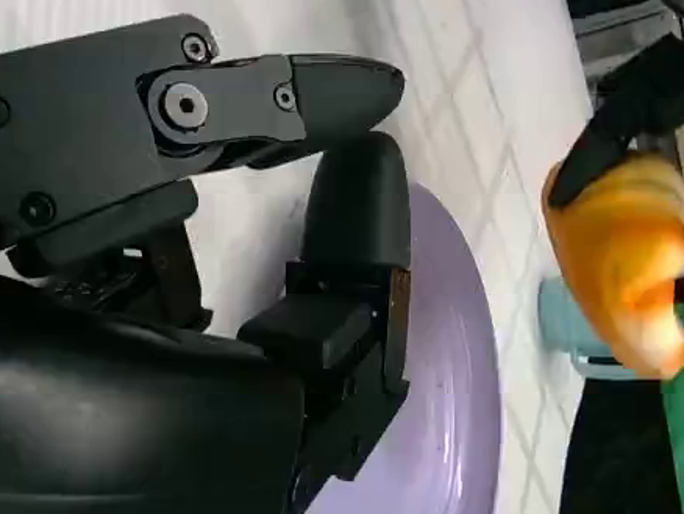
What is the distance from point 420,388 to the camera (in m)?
0.30

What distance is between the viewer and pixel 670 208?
0.21 meters

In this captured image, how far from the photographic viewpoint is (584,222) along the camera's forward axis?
0.22 meters

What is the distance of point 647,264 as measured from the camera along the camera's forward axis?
0.683ft
